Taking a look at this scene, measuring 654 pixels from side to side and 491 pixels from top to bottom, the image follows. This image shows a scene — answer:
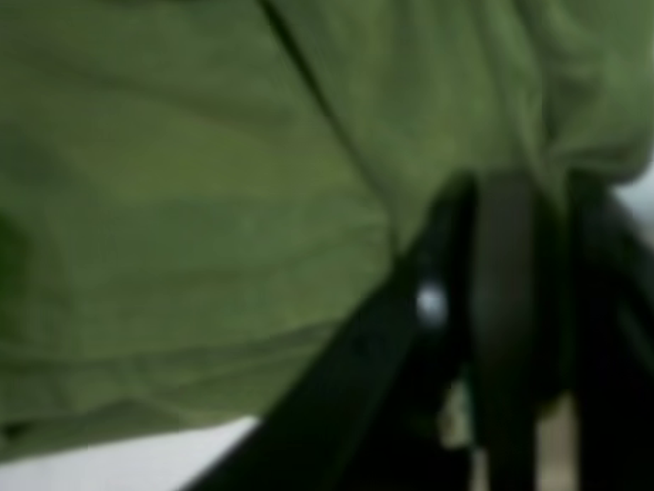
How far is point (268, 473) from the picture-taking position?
69mm

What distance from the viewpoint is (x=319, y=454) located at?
0.07 m

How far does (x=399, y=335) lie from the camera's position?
0.09 m

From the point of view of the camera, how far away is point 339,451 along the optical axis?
0.07 metres
